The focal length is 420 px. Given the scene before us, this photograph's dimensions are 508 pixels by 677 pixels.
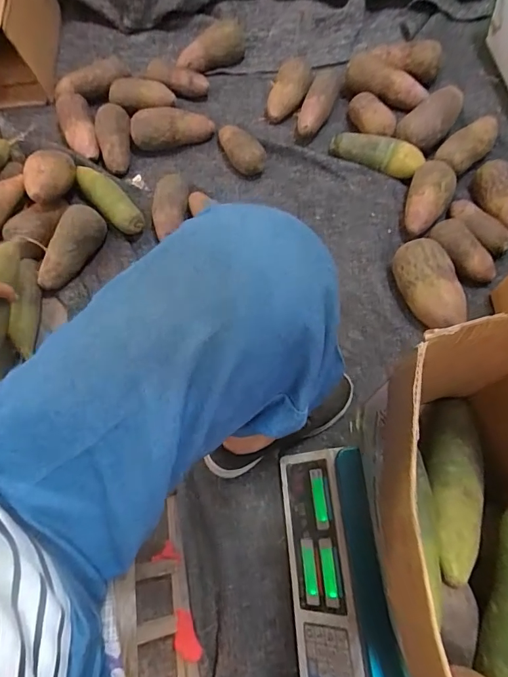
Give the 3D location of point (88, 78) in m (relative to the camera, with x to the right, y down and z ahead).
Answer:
(-0.354, -0.555, 0.905)

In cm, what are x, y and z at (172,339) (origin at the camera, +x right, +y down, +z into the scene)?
(-4.5, 0.1, 23.3)

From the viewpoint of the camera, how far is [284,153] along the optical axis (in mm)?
869

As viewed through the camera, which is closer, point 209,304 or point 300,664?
point 209,304

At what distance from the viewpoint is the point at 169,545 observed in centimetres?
60.0

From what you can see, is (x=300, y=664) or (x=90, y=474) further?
(x=300, y=664)

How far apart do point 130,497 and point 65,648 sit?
100mm

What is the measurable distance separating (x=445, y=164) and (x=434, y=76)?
293 mm

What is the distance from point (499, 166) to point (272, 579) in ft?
2.615

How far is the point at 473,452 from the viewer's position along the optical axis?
18.05 inches

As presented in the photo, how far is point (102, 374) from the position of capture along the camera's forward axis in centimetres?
25.5

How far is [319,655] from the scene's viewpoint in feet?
1.710

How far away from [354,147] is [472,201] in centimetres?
24.1

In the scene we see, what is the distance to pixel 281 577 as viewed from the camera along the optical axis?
0.589 meters

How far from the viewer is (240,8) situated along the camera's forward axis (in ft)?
3.487

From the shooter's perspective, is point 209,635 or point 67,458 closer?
point 67,458

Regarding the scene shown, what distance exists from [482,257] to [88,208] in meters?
0.701

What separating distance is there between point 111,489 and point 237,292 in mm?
173

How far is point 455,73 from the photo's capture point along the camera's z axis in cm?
91.5

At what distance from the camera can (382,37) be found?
3.328 feet

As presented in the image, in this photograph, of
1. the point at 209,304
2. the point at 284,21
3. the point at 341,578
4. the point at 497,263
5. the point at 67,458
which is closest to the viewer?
the point at 209,304

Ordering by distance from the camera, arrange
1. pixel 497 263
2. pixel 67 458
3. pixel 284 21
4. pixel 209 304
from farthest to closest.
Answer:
pixel 284 21 > pixel 497 263 > pixel 67 458 > pixel 209 304

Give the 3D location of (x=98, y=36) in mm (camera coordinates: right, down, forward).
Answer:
(-389, -754, 1058)
